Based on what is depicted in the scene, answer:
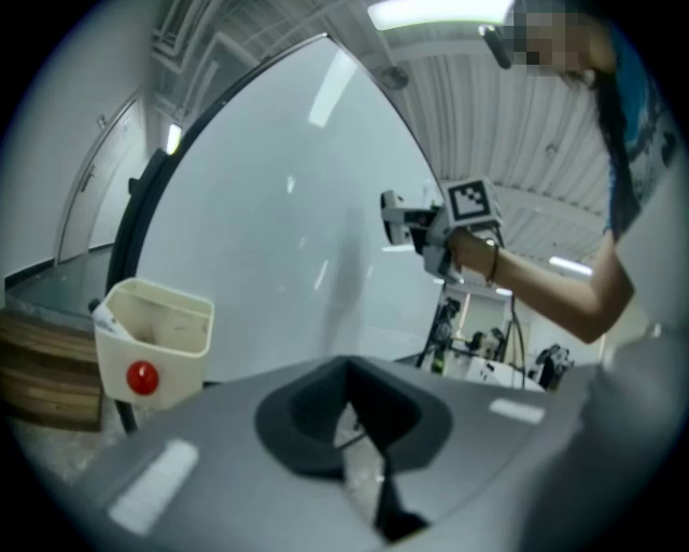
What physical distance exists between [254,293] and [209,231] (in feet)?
0.376

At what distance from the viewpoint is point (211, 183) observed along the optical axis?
170mm

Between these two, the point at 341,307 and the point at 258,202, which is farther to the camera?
the point at 341,307

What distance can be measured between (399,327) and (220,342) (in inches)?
22.36

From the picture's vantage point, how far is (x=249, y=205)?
0.697 feet

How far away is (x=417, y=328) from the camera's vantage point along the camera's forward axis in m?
0.740

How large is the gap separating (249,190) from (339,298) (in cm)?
27.0

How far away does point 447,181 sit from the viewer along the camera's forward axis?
1.866m

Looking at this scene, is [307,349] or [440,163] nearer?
[307,349]

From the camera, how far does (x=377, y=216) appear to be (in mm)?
411

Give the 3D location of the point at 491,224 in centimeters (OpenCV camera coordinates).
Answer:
(21.5, -7.6, 18.9)

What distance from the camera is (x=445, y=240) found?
228mm

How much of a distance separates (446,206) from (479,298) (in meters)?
5.544

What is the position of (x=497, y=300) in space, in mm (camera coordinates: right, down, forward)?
(4356, 704, 3666)

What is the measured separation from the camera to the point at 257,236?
0.753ft

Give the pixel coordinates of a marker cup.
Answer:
(163, 325)

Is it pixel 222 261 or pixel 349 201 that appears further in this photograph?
pixel 349 201

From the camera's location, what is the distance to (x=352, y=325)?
1.323ft
